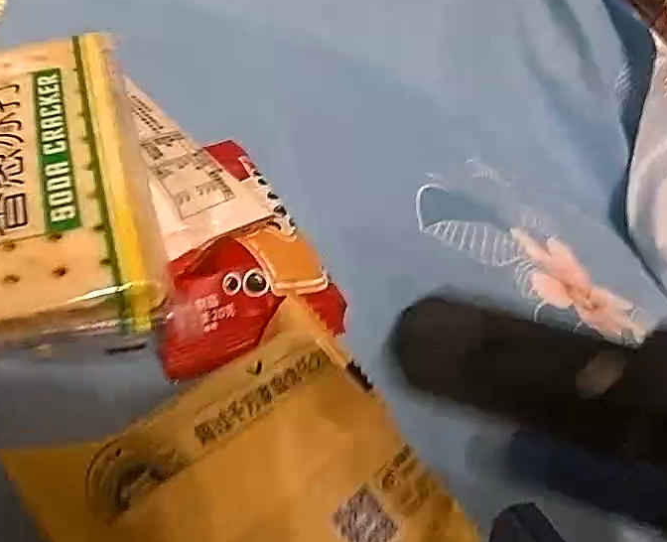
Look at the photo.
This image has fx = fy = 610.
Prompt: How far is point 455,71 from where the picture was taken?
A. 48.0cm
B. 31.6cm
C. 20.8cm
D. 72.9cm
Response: A

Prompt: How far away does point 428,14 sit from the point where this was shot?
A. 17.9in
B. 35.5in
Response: A

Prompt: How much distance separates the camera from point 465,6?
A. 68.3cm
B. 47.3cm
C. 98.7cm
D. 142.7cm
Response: B

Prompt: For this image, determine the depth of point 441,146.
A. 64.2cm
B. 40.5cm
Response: B

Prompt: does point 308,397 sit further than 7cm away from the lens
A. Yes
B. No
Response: A

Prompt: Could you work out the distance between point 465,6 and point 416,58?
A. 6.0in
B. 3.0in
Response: B

